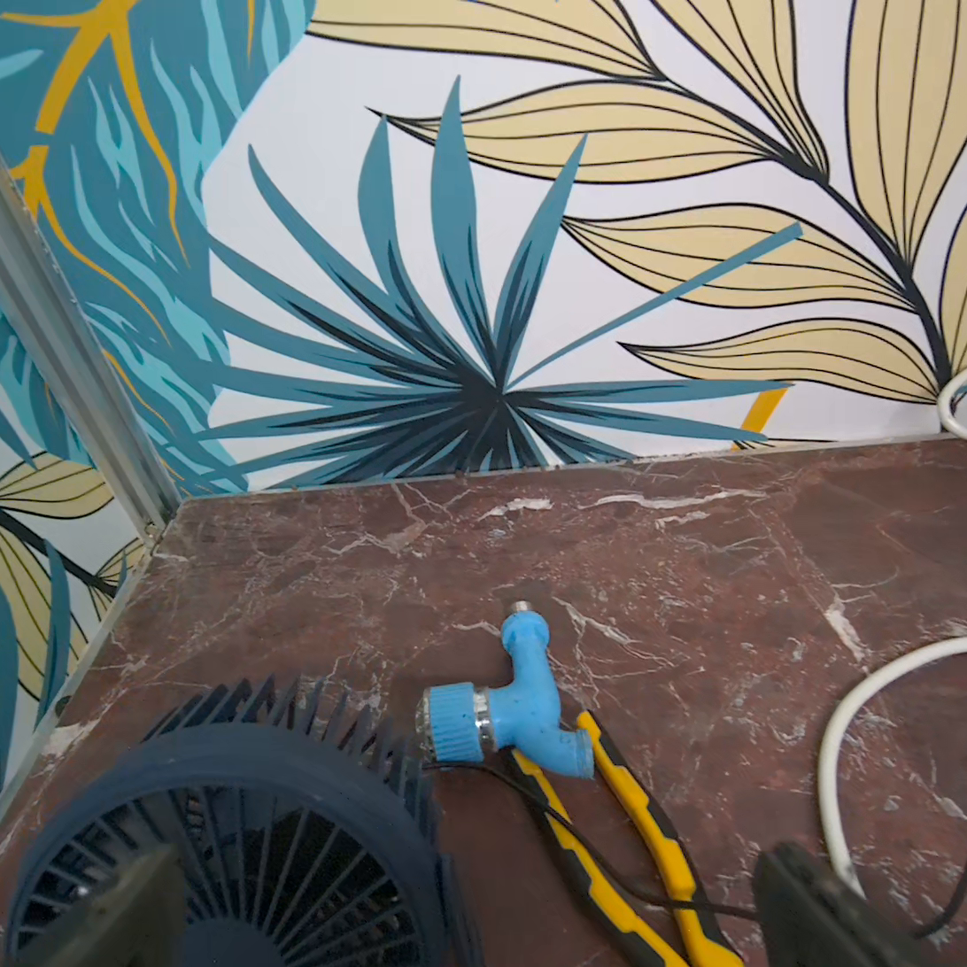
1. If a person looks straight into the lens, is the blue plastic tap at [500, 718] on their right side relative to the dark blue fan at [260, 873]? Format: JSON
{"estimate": "no"}
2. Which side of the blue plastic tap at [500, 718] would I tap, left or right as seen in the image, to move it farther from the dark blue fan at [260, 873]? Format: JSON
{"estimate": "left"}
